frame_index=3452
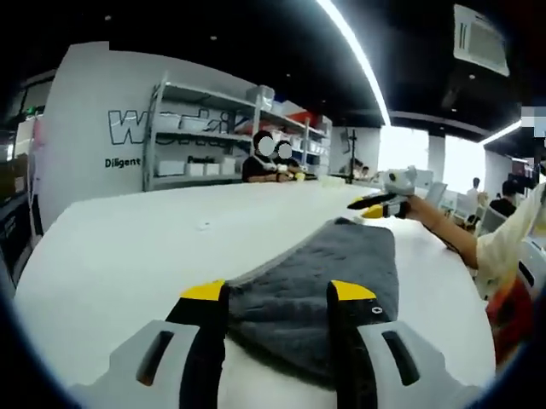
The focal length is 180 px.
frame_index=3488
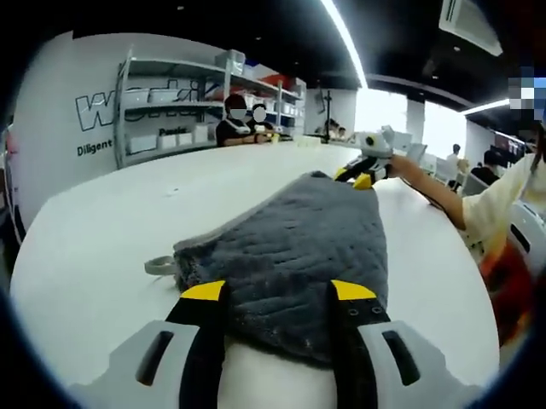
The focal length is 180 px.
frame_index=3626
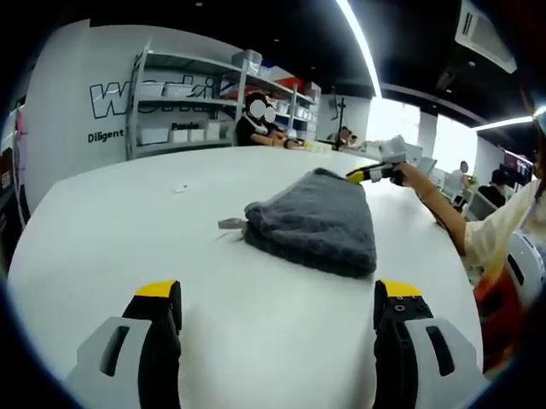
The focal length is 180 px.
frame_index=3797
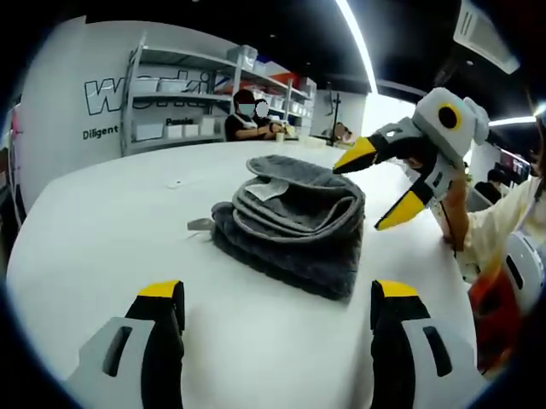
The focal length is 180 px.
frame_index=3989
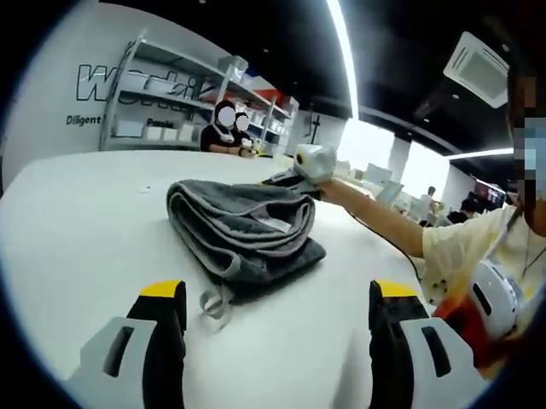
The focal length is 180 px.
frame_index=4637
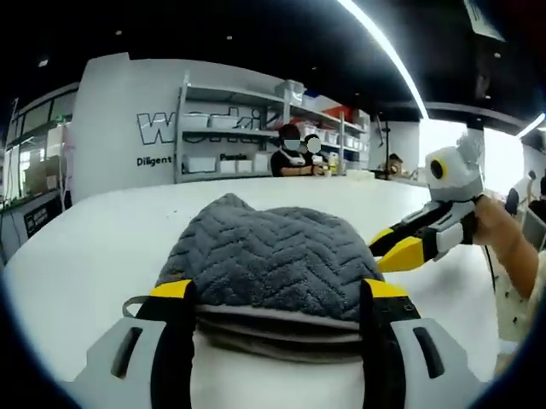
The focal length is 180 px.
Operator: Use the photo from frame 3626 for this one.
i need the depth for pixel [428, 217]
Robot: approx. 37.4 centimetres
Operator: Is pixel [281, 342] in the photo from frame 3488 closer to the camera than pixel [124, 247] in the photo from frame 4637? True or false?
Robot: true
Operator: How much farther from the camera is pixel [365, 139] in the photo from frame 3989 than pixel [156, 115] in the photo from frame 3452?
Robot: 372.3 centimetres
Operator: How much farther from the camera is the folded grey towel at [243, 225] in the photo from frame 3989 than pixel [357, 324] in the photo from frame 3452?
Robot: 12.3 centimetres
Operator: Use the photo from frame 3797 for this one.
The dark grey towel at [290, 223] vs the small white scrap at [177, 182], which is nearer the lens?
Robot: the dark grey towel
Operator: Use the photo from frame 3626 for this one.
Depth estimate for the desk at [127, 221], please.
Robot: approx. 22.0 centimetres
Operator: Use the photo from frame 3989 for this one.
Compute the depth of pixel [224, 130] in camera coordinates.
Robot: approx. 163.2 centimetres
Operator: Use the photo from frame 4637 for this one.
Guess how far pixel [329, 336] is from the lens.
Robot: approx. 9.1 centimetres
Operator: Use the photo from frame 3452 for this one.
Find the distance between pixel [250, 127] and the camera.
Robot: approx. 311.8 centimetres
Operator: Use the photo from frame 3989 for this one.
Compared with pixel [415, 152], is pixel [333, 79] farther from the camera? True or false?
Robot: false
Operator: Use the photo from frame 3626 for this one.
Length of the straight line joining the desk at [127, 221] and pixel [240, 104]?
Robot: approx. 250.8 centimetres
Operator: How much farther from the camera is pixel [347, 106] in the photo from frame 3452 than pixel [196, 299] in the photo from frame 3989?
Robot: 413.5 centimetres
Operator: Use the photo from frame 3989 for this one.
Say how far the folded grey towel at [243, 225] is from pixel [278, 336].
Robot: approx. 11.8 centimetres
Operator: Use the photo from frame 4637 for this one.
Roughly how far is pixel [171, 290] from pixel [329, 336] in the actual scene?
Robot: approx. 10.3 centimetres
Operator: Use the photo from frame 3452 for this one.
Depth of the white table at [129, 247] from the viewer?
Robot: approx. 24.2 centimetres
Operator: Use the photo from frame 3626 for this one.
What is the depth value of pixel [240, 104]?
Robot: approx. 224.9 centimetres
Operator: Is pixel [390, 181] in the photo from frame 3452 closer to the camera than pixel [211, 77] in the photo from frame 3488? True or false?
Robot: true
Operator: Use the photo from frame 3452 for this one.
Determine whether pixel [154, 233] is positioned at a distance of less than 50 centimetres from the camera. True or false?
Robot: true
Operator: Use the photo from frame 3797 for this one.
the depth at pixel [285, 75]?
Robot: approx. 386.5 centimetres
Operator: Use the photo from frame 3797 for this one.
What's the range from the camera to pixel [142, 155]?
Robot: approx. 67.6 centimetres
